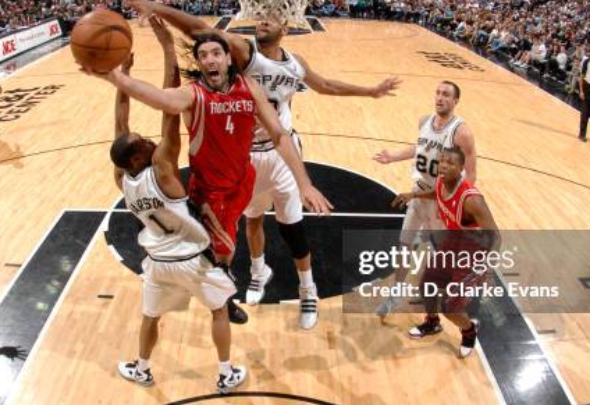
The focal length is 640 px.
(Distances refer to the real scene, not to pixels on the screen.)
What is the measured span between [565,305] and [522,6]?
1958cm

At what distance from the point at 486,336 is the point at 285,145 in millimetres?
2669

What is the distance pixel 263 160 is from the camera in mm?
4661

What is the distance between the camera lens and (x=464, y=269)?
170 inches

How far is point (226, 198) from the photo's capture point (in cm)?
406

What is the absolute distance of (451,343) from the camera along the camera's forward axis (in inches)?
197

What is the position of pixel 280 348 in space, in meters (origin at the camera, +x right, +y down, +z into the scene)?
(-0.11, 1.07, 4.80)

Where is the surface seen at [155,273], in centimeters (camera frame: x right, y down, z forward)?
(-84, 42, 385)

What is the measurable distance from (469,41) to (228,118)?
57.5 ft

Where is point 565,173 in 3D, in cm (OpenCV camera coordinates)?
(361, -40, 878)

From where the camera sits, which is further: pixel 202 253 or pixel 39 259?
pixel 39 259

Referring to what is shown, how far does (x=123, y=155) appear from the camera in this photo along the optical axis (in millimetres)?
3491

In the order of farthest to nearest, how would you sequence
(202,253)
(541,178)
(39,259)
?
(541,178)
(39,259)
(202,253)

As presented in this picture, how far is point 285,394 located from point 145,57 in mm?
12745

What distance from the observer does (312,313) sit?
16.7 ft

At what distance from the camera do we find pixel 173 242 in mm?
3755

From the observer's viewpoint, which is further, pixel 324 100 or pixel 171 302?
pixel 324 100

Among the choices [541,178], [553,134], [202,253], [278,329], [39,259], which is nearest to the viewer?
[202,253]

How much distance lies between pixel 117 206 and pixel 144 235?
3504 millimetres

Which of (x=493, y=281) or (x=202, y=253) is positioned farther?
(x=493, y=281)

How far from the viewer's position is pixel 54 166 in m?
8.37

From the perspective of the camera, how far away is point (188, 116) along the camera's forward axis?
352 centimetres

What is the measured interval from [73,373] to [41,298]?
3.67 ft
